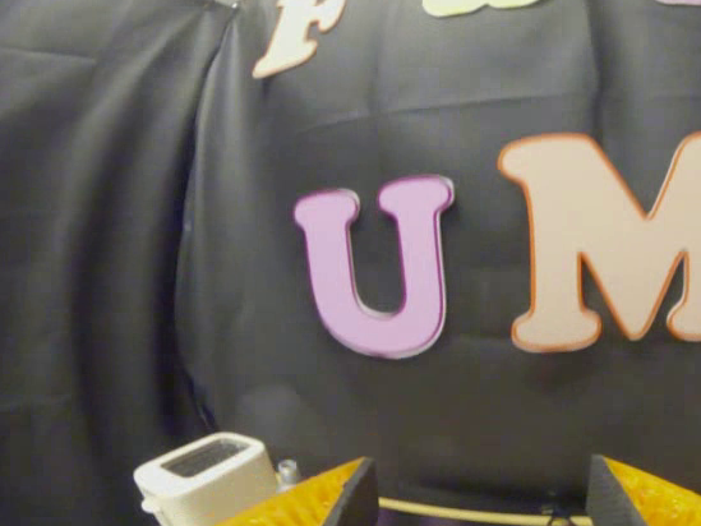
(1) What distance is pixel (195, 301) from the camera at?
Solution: 87.2 cm
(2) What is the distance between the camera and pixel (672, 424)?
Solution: 40.3 cm
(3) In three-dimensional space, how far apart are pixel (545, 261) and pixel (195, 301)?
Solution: 70.8 cm
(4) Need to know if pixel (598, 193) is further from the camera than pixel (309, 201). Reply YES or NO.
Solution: NO
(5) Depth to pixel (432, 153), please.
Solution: 58.2 cm
